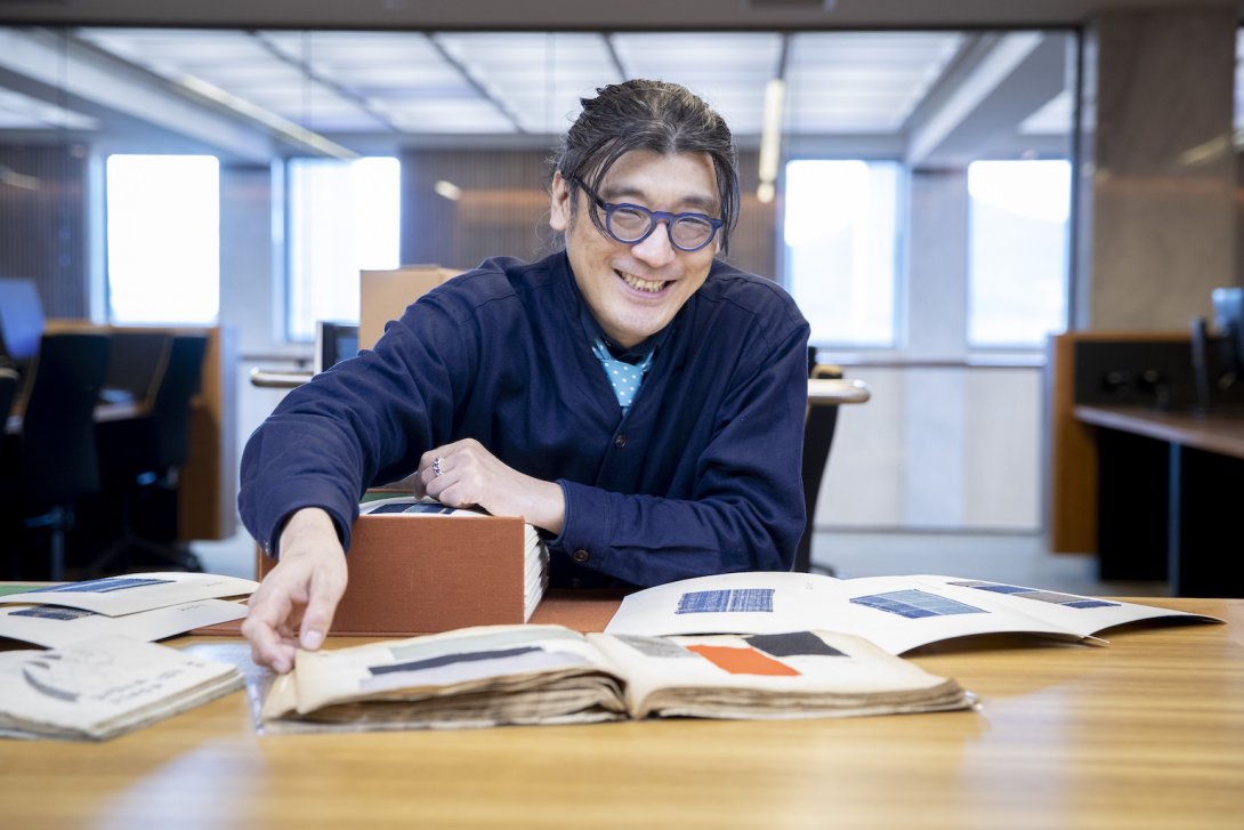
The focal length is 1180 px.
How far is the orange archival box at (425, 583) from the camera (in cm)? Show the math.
Edges: (347, 571), (544, 571)
Real span ≈ 16.9 cm
Span in pixels = 544 − 347 = 197 px
Distance from the camera = focal length × real span ÷ span in pixels = 1180 × 16.9 ÷ 197 = 101.2 cm
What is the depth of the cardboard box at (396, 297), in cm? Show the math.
Edges: (359, 349), (455, 269)
Real span ≈ 19.1 cm
Span in pixels = √((455 − 359)² + (349 − 269)²) = 125 px
Distance from the camera = focal length × real span ÷ span in pixels = 1180 × 19.1 ÷ 125 = 180.3 cm
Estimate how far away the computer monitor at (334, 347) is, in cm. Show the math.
Edges: (324, 321), (324, 371)
Real span ≈ 10.1 cm
Span in pixels = 371 − 321 = 50 px
Distance from the camera = focal length × real span ÷ span in pixels = 1180 × 10.1 ÷ 50 = 238.4 cm
